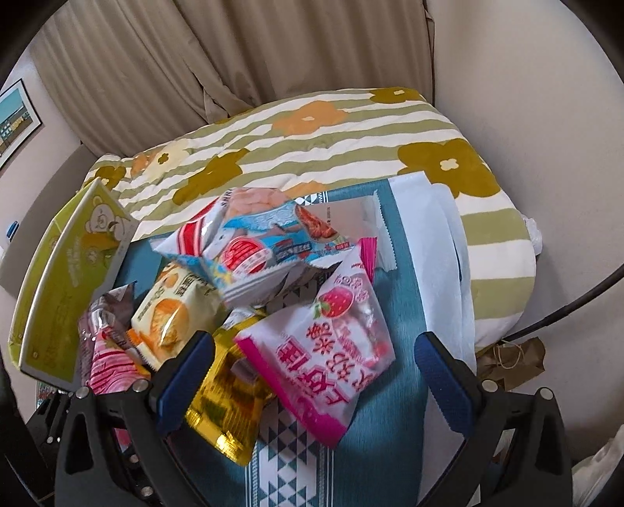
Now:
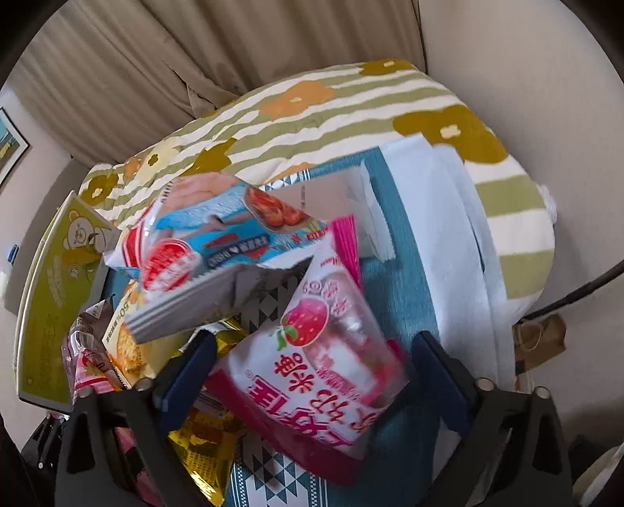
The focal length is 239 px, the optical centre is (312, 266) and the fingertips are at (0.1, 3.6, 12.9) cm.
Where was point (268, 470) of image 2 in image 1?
[282, 440]
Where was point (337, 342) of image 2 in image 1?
[354, 320]
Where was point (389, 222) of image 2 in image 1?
[392, 241]
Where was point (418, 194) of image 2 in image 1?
[416, 220]
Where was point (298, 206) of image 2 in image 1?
[327, 223]
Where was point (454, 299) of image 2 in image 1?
[439, 303]
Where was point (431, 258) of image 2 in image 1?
[423, 270]
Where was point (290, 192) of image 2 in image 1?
[316, 210]
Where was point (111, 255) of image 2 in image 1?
[161, 242]
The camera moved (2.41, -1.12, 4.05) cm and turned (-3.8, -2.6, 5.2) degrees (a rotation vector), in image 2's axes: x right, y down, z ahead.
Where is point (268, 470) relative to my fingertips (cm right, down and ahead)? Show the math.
Match in image 1: (282, 440)
Lens distortion: too large to triangulate
Depth by eye ~ 11.0 cm
Right of the camera ~ -2.9 cm
Down from the camera ~ 13.1 cm
From the fingertips = (right, down, depth) - fingertips = (-2.9, 13.1, 11.0) - (0.1, 3.6, 12.9) = (-3.0, 9.5, -1.9) cm
Between the fingers? no
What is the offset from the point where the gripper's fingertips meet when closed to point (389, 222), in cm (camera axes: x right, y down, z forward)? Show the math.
Match in image 1: (392, 241)
Lens distortion: small
Corrected for the turn = (392, 241) rotated by (3.8, 2.6, -5.2) degrees = (402, 216)
Parallax in x = 402 - 389 = 13 px
Pixels from centre = 402 - 312 = 90 px
Depth = (focal length * move right - pixels from centre * move ahead) / parallax = (239 * 2.41 - 90 * 4.05) / 13 = (575.99 - 364.5) / 13 = 211.49 / 13 = 16.3 cm
Right of the camera ~ 5.5 cm
Down from the camera ~ -3.2 cm
From the fingertips = (right, down, depth) - fingertips = (5.5, -3.2, 16.3) - (0.1, 3.6, 12.9) = (5.4, -6.8, 3.4) cm
Between the fingers? no
